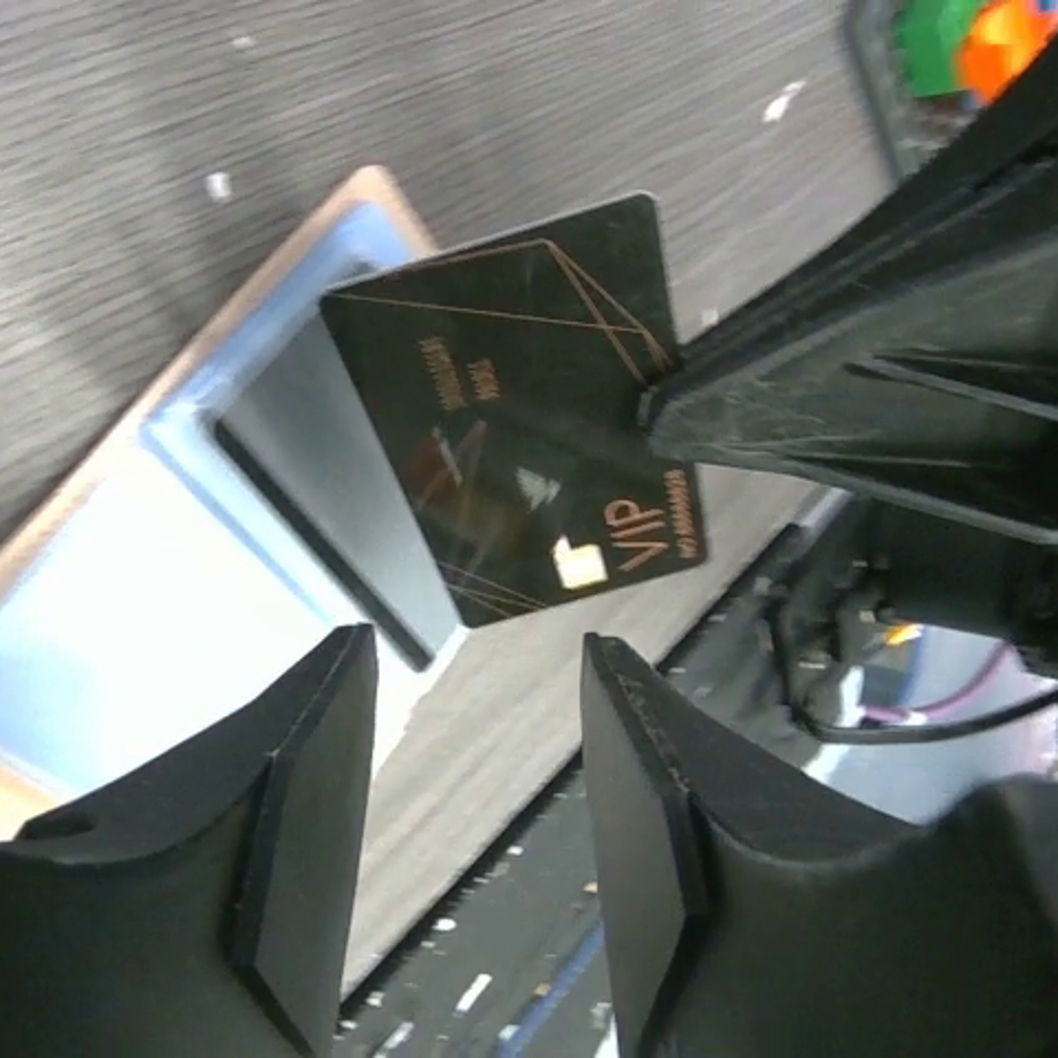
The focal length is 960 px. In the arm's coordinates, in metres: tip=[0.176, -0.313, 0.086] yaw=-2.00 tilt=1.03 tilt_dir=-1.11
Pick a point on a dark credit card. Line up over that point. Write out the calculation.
Dark credit card: pixel (508, 340)
Where the gripper would land: (238, 588)
Gap right in the image ≈ 0.014 m
Gap up in the image ≈ 0.048 m
Image right, in the arm's axes = (cos(yaw), sin(yaw)) = (cos(-2.00), sin(-2.00)) = (-0.416, -0.909)
Image up, in the arm's axes = (-sin(yaw), cos(yaw)) = (0.909, -0.416)
Move = gap right × image right + gap up × image up = 0.014 × (-0.416, -0.909) + 0.048 × (0.909, -0.416) = (0.038, -0.033) m
New position = tip + move = (0.176, -0.313) + (0.038, -0.033) = (0.214, -0.346) m
Length of the move = √(0.038² + (-0.033)²) = 0.050 m
Lined up before the move (within 0.02 m)? 0.050 ≥ 0.02, so no
